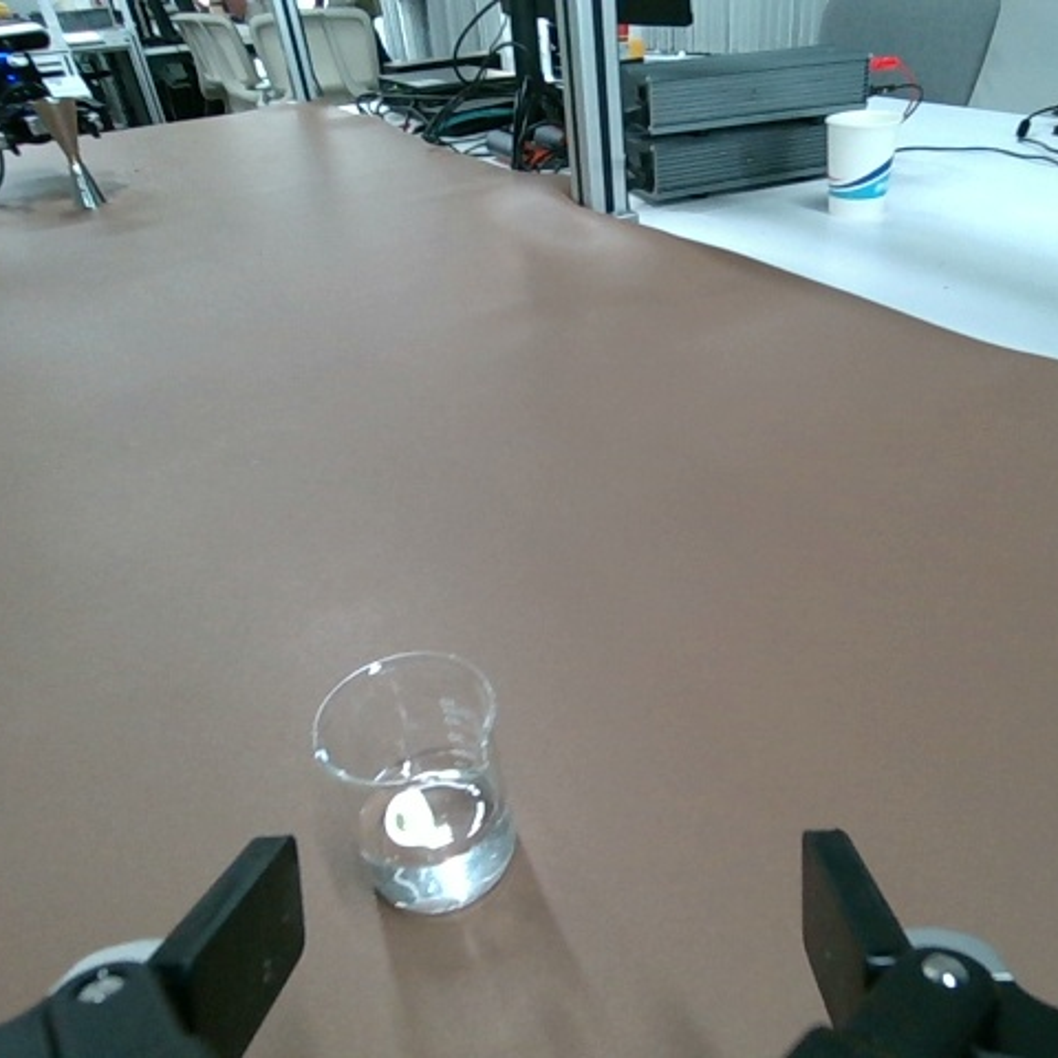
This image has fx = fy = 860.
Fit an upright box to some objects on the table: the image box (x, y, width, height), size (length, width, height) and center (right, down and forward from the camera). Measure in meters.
- clear glass cup: [313, 652, 203, 263], [0.060, 0.050, 0.044], [-0.030, 0.075, 0.255] m

